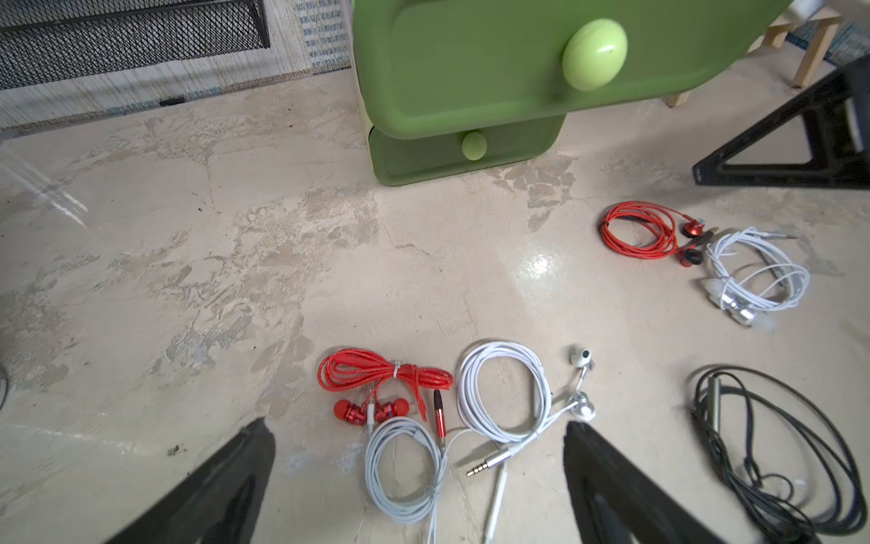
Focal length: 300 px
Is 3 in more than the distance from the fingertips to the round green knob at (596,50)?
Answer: No.
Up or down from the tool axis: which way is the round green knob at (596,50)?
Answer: Up.
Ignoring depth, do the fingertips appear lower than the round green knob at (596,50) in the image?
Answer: Yes.
